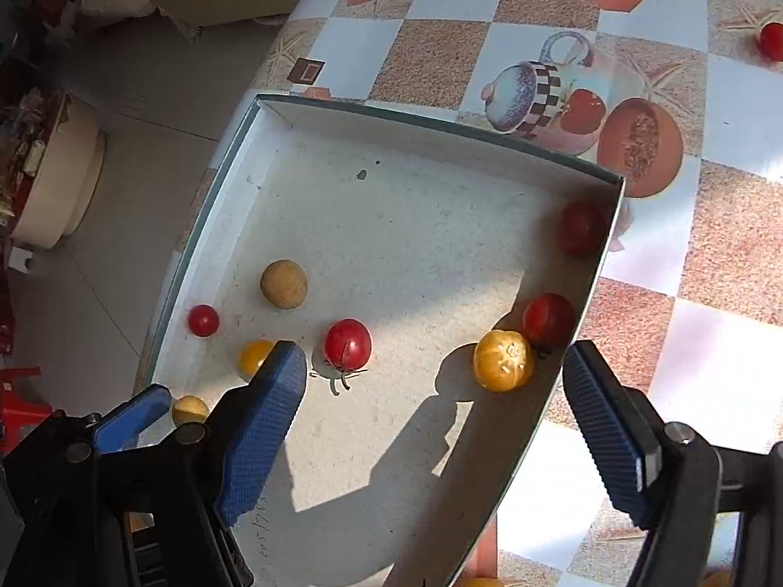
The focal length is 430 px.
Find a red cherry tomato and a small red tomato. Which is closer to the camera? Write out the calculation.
Red cherry tomato: pixel (345, 341), depth: about 18.1 cm
Small red tomato: pixel (548, 316), depth: about 15.5 cm
Depths: 15.5 < 18.1
Answer: small red tomato
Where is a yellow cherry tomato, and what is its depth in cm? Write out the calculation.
Location: (503, 353)
Edge pixels: (472, 360), (534, 360)
Size in pixels = 534 - 472 = 62 px
Real size: about 2.4 cm
Depth = focal length * real size / size in pixels = 430 * 2.4 / 62 = 16.6 cm
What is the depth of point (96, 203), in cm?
149.3
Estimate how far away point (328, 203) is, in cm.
23.0
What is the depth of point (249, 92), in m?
0.287
